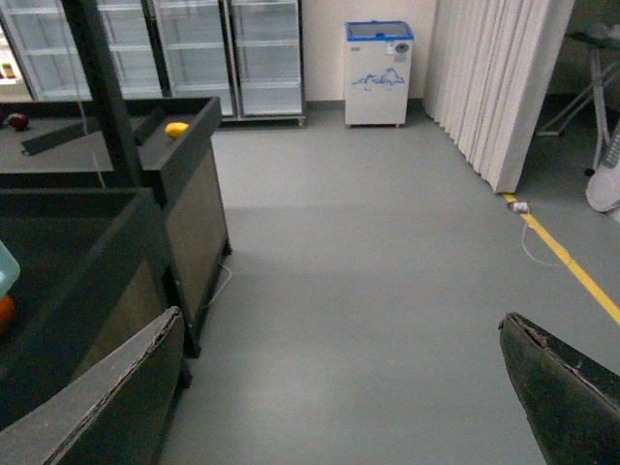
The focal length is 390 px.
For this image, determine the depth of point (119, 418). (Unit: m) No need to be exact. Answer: Approximately 0.07 metres.
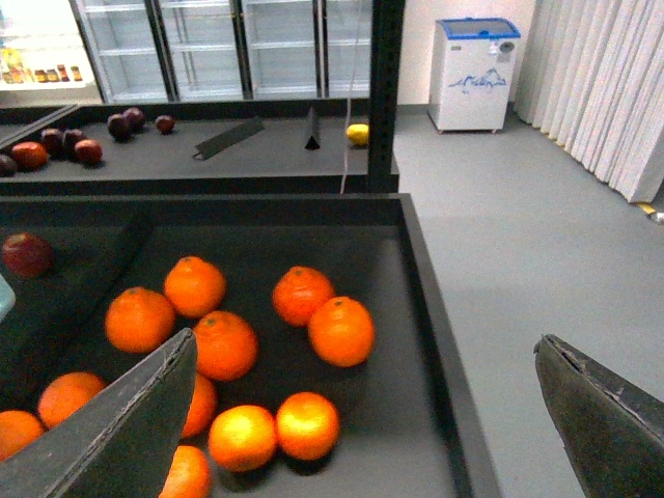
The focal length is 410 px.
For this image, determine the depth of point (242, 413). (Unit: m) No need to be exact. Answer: Approximately 0.47 metres.
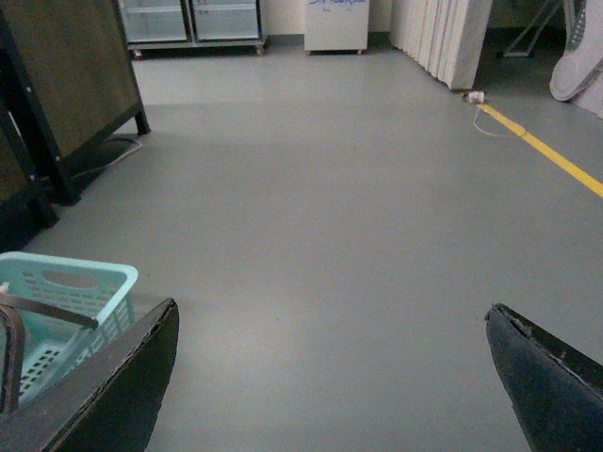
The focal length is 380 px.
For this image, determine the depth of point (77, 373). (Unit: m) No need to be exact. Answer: Approximately 0.07 metres.
